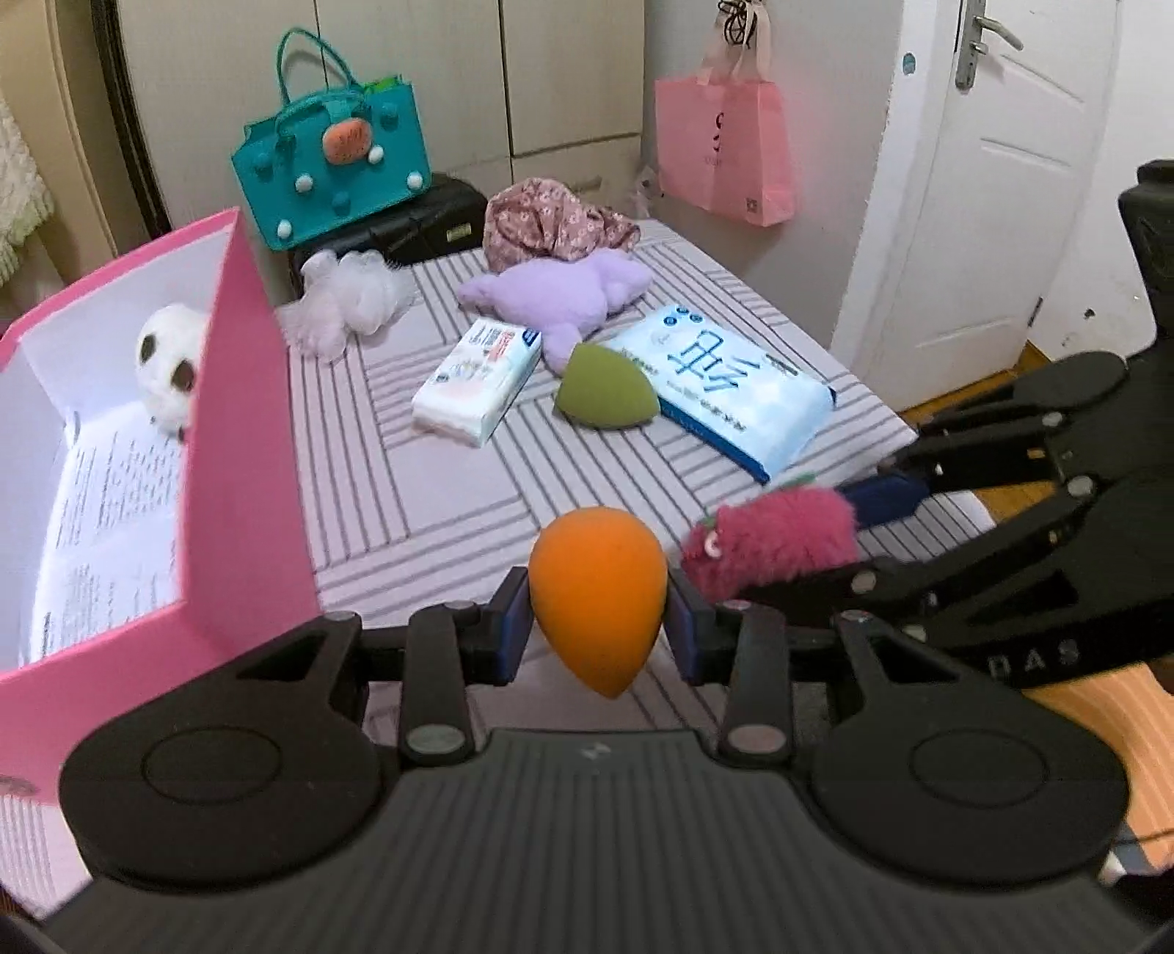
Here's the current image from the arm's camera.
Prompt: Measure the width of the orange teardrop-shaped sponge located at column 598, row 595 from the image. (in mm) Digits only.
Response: 34

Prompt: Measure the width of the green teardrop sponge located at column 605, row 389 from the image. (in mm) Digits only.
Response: 50

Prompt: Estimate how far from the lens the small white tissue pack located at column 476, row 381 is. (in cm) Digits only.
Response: 27.2

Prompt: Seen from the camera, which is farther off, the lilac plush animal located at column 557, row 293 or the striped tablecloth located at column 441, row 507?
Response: lilac plush animal

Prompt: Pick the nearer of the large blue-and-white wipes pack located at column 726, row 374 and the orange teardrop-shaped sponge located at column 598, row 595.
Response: orange teardrop-shaped sponge

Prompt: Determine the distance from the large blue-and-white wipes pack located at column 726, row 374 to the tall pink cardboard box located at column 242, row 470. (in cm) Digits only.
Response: 23.2

